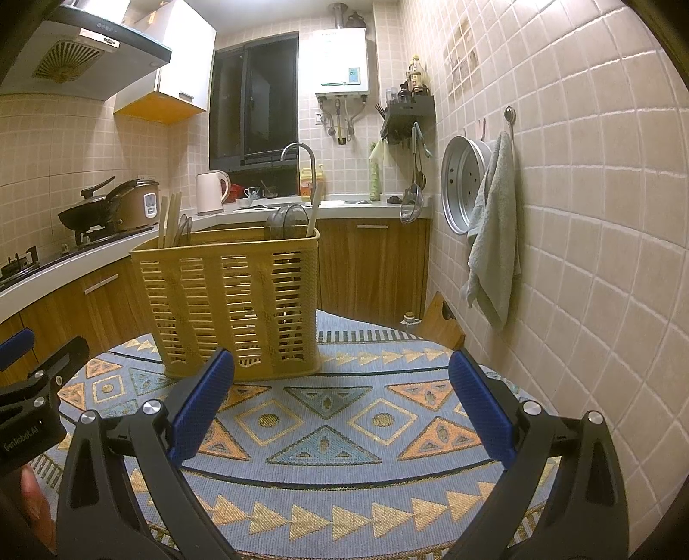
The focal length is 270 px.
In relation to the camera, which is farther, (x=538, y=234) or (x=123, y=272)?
(x=123, y=272)

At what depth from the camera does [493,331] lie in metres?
0.570

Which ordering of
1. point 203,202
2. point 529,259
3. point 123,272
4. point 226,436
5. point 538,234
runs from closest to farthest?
point 226,436, point 538,234, point 529,259, point 123,272, point 203,202

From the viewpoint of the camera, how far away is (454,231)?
0.671 metres

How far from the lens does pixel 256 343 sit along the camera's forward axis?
0.246 meters

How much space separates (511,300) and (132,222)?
4.980 feet

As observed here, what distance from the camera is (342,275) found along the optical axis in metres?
1.272

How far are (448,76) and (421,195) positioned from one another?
0.515 m

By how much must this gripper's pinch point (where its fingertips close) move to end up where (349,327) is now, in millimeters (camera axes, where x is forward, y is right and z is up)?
(239, 8, -29)

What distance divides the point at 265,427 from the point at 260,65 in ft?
7.230

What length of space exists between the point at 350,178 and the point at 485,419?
1.734 meters

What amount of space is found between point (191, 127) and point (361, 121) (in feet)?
3.783

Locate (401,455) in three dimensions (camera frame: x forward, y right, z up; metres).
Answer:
(0.176, 0.047, -0.139)

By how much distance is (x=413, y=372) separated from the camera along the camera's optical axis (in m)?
0.277

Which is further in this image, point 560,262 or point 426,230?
point 426,230

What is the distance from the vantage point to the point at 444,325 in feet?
2.918

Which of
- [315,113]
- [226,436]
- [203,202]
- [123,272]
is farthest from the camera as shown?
[315,113]

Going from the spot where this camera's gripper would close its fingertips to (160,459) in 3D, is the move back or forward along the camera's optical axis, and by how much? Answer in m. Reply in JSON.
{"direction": "back", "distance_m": 0.088}

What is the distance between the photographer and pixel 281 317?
0.242 metres

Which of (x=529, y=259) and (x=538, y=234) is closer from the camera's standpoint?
(x=538, y=234)

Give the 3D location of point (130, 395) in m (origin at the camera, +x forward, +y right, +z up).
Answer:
(0.199, -0.233, -0.125)

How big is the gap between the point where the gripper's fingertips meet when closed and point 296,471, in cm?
11.8

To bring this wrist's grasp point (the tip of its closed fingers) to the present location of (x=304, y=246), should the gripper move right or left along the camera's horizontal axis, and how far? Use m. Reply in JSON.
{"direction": "left", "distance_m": 0.035}

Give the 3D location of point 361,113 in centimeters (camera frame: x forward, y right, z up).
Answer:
(148.6, 11.3, 109.2)

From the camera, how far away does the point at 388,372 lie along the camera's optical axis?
0.278 meters

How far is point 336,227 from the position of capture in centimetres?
119.2

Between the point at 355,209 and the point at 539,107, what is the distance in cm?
91.1
